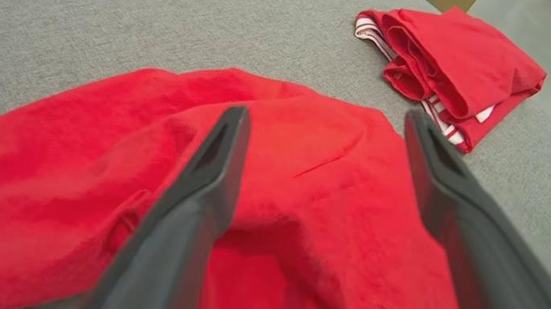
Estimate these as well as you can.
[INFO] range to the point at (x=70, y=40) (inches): 9.2
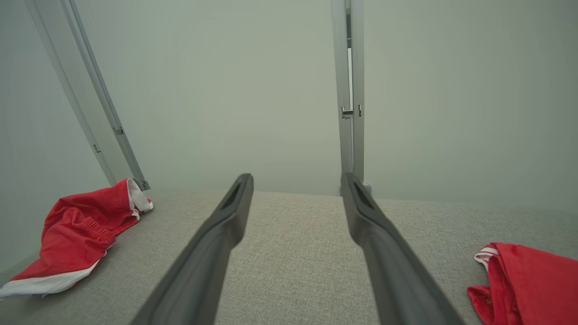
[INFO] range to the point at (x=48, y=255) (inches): 11.8
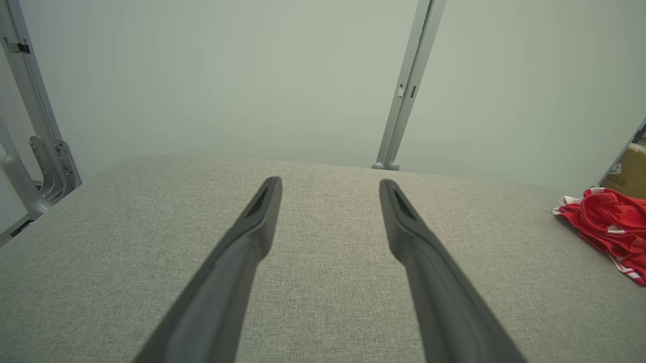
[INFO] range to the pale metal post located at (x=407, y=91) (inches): 26.7
